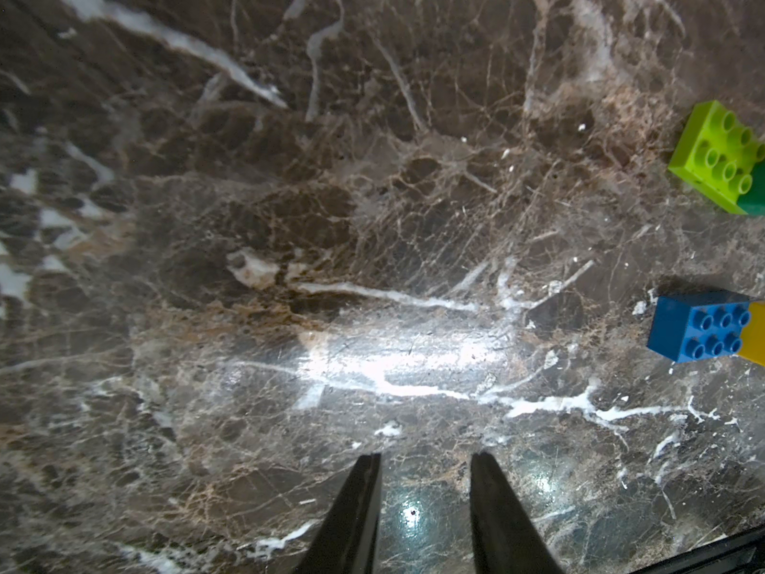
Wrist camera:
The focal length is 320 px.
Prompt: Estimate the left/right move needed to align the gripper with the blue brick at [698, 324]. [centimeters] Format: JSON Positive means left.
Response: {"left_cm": -14.9}

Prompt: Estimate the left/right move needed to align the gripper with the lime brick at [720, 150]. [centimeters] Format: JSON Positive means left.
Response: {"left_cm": -14.9}

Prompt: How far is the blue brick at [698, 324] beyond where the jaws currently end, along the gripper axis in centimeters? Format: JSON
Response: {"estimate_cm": 8.5}

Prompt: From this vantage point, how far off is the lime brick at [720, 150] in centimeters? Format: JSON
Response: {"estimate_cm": 16.1}

